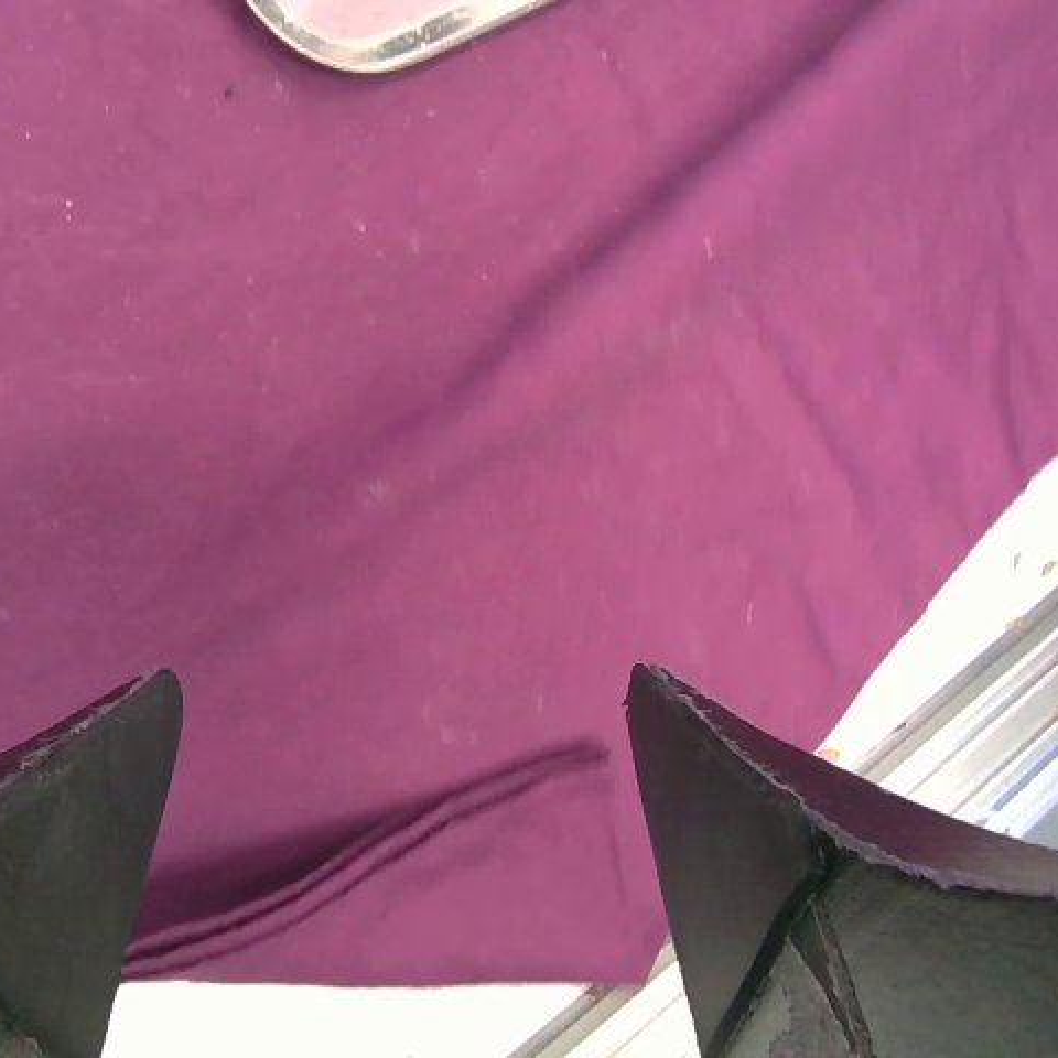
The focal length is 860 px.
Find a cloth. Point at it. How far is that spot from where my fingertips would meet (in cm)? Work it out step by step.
Where the fingertips would meet: pixel (405, 678), depth ≈ 14.8 cm
Cloth: pixel (598, 342), depth ≈ 27.3 cm
Ahead = object depth − fingertip depth = 27.3 − 14.8 = 12.5 cm
Right of the fingertips ≈ 5.4 cm
Down from the fingertips ≈ -8.6 cm
Straight-line distance = √(ahead² + right² + down²) = √(12.5² + 5.4² + (-8.6)²) = 16.1 cm
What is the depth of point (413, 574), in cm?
26.1
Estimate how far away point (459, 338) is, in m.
0.254
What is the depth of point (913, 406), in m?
0.338
